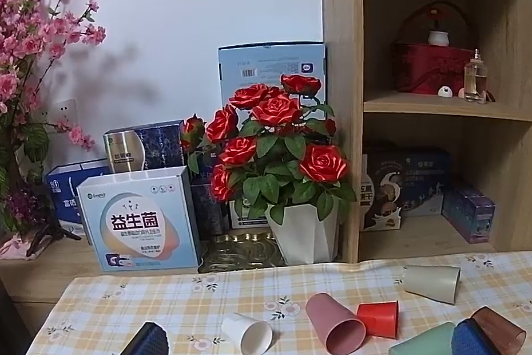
width of the pink cup near (x=330, y=315) less than 3.3 cm? Answer in JSON.
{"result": false}
Is the green cup near (x=425, y=354) sitting left or right of the pink cup near (x=330, y=315) in the photo? Answer in JSON.
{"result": "right"}
